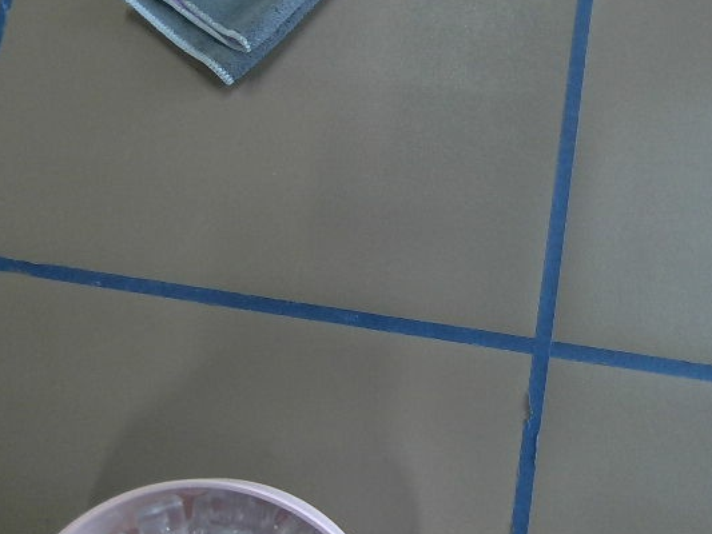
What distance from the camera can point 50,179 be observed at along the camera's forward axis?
0.427 meters

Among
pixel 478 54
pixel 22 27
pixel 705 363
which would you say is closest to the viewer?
pixel 705 363

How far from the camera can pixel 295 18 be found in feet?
1.349

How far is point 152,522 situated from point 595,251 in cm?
30.4

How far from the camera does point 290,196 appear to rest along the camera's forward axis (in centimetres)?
41.0

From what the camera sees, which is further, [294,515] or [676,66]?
[676,66]

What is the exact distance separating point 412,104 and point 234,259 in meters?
0.156

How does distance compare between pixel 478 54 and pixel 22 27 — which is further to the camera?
pixel 22 27

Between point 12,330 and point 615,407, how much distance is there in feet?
1.278

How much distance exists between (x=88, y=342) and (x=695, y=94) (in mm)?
428

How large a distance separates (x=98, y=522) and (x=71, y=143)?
0.249m

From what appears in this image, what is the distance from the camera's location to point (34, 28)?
17.34 inches

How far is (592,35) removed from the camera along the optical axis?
0.403 m

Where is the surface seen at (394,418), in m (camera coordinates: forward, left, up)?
(0.387, -0.024, -0.094)

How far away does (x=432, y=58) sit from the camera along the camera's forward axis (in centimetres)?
41.1

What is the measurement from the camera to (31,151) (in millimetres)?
430

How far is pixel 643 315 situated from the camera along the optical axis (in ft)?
1.247

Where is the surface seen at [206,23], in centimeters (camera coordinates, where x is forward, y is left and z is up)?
(41.5, 10.0, 16.4)

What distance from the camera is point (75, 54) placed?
1.428 ft

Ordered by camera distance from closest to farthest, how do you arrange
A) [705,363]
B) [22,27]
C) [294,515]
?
[294,515], [705,363], [22,27]

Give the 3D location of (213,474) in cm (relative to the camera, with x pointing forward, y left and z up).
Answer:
(39.4, 8.9, -13.0)

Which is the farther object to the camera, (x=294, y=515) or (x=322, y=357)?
(x=322, y=357)

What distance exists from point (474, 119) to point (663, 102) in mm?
123
